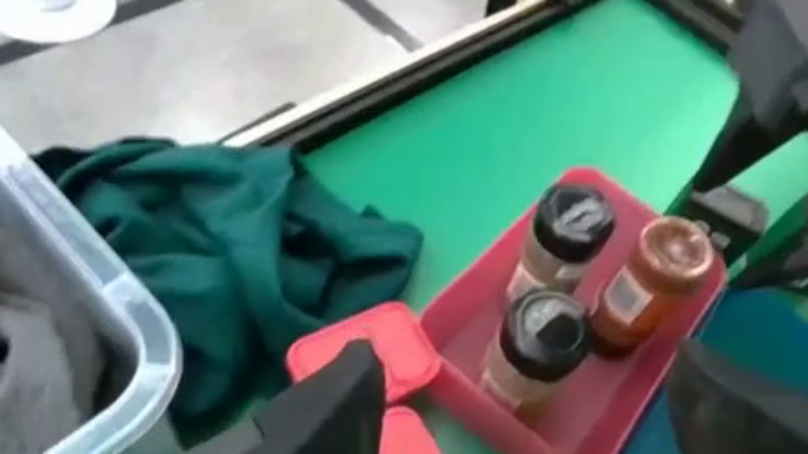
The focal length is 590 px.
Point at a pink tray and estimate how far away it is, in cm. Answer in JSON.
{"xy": [587, 402], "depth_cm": 38.7}
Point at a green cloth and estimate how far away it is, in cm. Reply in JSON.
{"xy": [260, 262], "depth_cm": 29.9}
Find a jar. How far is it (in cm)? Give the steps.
Pixel: (571, 226)
Opposite edges: (527, 235), (592, 258)
Apparent size = sqrt((592 - 527)^2 + (258 - 235)^2) = 69 px
Physical size: about 4.0 cm
Distance = focal length * physical size / apparent size = 590 * 4.0 / 69 = 34.2 cm
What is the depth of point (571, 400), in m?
0.385
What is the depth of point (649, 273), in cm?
33.4
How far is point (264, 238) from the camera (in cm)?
31.0
